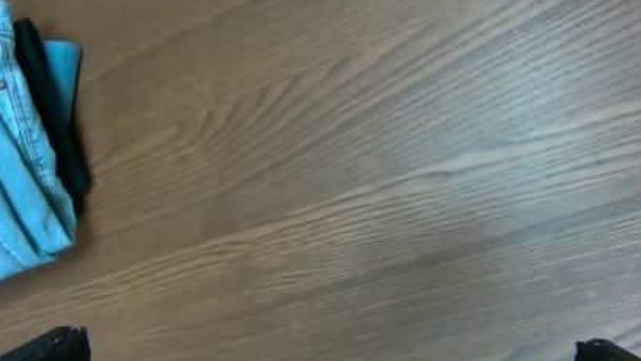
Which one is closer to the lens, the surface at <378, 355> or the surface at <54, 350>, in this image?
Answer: surface at <54, 350>
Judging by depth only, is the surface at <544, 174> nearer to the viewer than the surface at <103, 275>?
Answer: Yes
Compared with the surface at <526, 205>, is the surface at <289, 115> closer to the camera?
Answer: No
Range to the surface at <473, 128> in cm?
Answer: 43.0
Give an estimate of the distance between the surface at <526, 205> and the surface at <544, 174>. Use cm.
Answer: 2.9
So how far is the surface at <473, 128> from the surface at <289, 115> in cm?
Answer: 16.8
